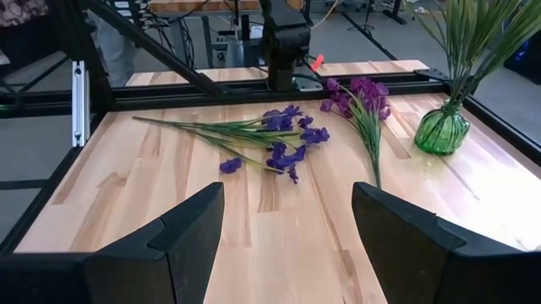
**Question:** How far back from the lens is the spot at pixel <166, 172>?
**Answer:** The depth of the spot at pixel <166, 172> is 41.6 cm.

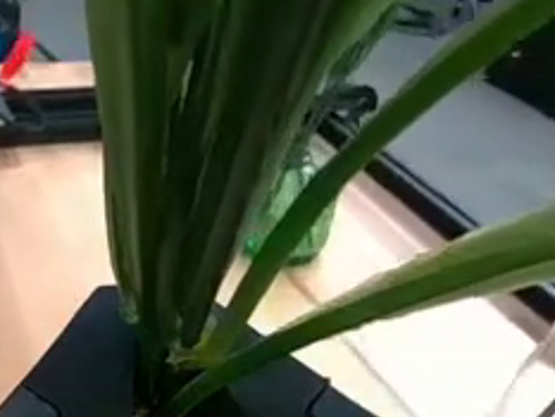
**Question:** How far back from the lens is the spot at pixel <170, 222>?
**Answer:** The depth of the spot at pixel <170, 222> is 8.2 cm.

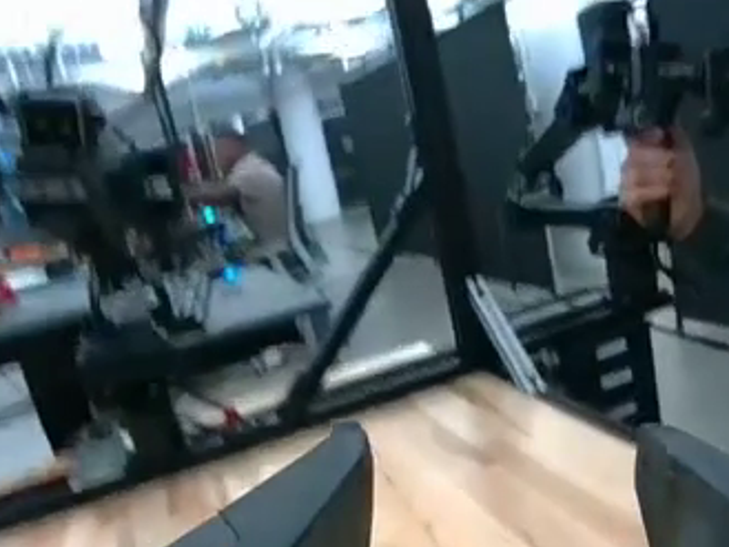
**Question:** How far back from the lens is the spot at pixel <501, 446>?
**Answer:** The depth of the spot at pixel <501, 446> is 62.2 cm.

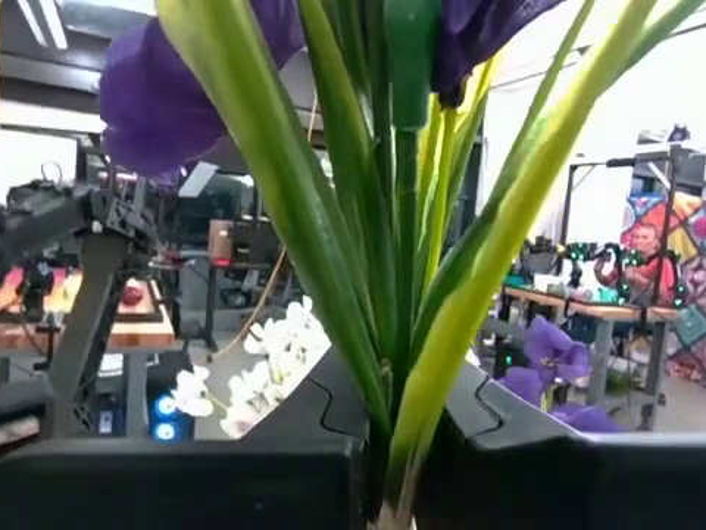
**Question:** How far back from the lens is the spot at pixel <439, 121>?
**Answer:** The depth of the spot at pixel <439, 121> is 7.9 cm.

